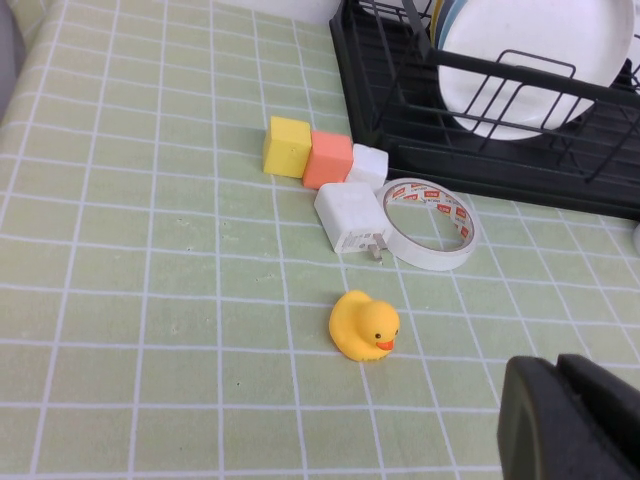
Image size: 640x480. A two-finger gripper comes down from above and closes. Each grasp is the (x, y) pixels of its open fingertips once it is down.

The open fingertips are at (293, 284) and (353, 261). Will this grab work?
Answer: No

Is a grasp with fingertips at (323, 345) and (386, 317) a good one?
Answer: Yes

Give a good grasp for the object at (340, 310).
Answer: [[314, 299], [408, 364]]

